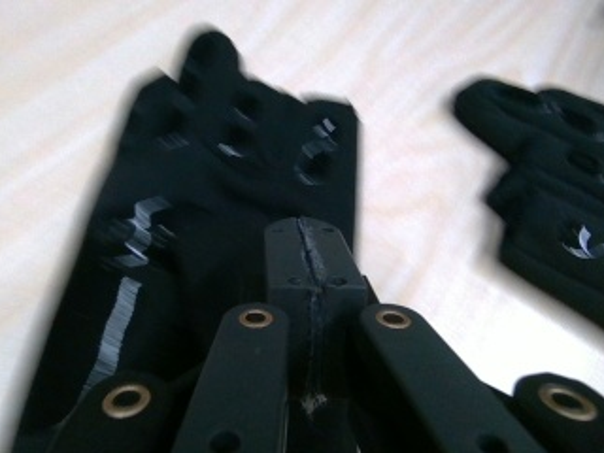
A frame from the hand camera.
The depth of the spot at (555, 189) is 15.6 cm.
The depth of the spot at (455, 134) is 18.6 cm.
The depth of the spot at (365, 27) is 21.7 cm.
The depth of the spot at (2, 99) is 16.7 cm.
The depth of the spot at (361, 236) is 15.5 cm.
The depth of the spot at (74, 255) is 13.1 cm.
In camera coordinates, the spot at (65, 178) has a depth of 15.1 cm.
